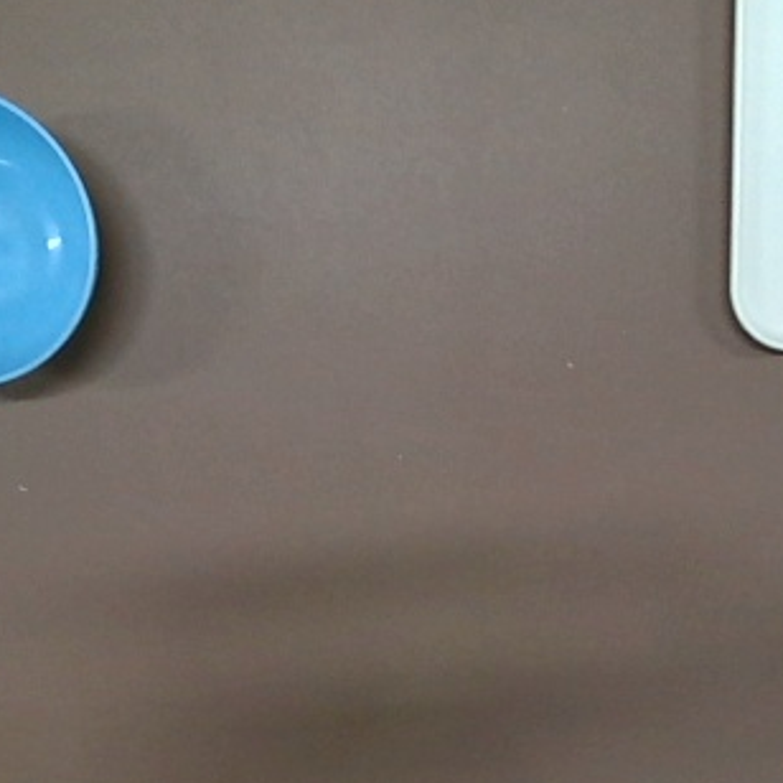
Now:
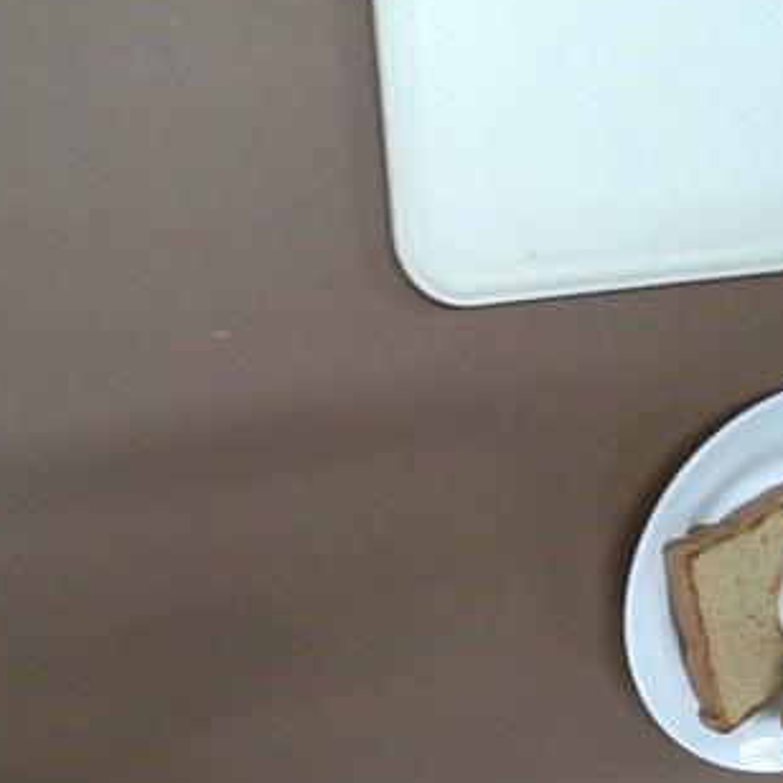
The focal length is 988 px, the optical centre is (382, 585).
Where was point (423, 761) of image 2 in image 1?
[704, 770]
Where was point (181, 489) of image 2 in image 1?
[520, 496]
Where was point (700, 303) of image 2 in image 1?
out of view
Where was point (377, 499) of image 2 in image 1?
[689, 519]
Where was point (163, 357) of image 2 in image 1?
[519, 381]
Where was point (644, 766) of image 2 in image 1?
out of view
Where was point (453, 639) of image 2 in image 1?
[745, 656]
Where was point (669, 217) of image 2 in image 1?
out of view
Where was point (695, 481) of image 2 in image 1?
out of view
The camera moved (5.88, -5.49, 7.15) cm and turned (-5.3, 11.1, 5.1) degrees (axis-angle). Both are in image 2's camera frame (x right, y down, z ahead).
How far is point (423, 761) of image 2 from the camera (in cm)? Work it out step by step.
In image 1: (704, 770)
Lens distortion: small
With the camera's turn undone = (704, 770) rotated by (5.3, -11.1, -5.1) degrees = (510, 651)
Parallax in y = 651 − 761 = -110 px
Pixels from centre = 651 − 585 = 66 px
Depth = (focal length × move down − pixels from centre × move ahead) ÷ parallax = (988 × (-5.49) − 66 × 7.15) ÷ (-110) = (-5424.12 − 471.9) ÷ (-110) = -5896.02 ÷ (-110) = 53.6 cm
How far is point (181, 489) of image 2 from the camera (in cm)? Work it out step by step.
In image 1: (520, 496)
Lens distortion: small
With the camera's turn undone = (520, 496) rotated by (5.3, -11.1, -5.1) degrees = (316, 400)
Parallax in x = 316 − 181 = 135 px
Pixels from centre = 316 − 382 = -66 px
Depth = (focal length × move right − pixels from centre × move ahead) ÷ parallax = (988 × 5.88 − (-66) × 7.15) ÷ 135 = (5809.44 − (-471.9)) ÷ 135 = 6281.34 ÷ 135 = 46.5 cm
